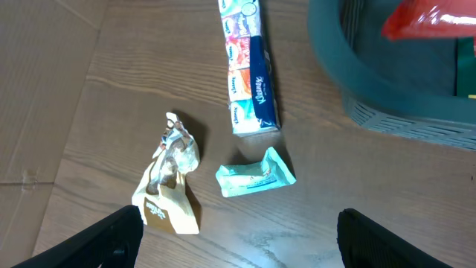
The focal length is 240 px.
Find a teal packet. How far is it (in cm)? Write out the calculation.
Pixel: (243, 179)
Endpoints: (220, 188), (285, 164)
Span in pixels = sqrt((285 - 220)**2 + (188 - 164)**2) = 69 px
Real span ~ 11.5 cm
Distance = focal length * real span / span in pixels = 240 * 11.5 / 69 = 40.0 cm
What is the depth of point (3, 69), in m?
0.44
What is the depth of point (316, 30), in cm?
15.3
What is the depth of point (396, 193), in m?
0.36
